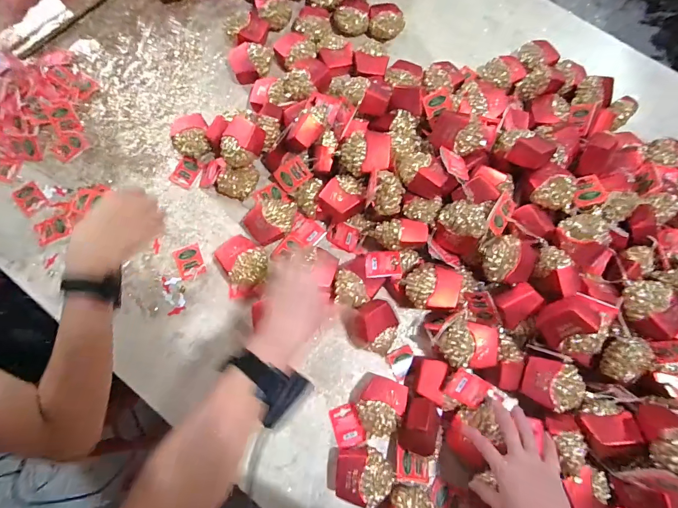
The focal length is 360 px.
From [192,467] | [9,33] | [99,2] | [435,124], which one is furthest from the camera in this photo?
[99,2]

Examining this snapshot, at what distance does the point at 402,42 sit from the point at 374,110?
0.236 m

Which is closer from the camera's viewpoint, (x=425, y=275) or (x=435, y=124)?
(x=425, y=275)

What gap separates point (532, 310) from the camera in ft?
1.770

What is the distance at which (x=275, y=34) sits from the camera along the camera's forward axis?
30.59 inches

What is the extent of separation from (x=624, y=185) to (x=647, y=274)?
147 mm

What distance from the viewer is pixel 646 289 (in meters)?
0.539

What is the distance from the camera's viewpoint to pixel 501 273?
0.552m

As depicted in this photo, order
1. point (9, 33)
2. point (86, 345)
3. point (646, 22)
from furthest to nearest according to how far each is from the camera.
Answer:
1. point (646, 22)
2. point (9, 33)
3. point (86, 345)

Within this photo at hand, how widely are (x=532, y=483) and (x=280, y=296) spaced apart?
43.0 cm

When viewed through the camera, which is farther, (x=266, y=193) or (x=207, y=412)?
(x=266, y=193)

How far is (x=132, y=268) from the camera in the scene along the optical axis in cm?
62.0

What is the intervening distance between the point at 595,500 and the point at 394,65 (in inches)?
32.44

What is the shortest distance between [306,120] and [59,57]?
55.8 cm

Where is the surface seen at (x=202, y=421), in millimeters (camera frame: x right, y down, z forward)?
(-136, 167, 354)

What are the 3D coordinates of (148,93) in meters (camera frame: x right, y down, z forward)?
(-0.387, -0.326, 0.723)

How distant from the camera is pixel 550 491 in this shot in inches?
16.54

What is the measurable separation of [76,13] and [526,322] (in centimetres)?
107.6

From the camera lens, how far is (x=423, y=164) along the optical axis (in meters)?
0.566

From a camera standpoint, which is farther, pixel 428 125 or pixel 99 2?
pixel 99 2

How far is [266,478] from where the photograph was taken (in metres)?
0.544

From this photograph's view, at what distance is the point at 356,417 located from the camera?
0.564 metres

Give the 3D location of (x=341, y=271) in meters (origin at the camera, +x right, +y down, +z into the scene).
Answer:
(0.005, 0.030, 0.601)
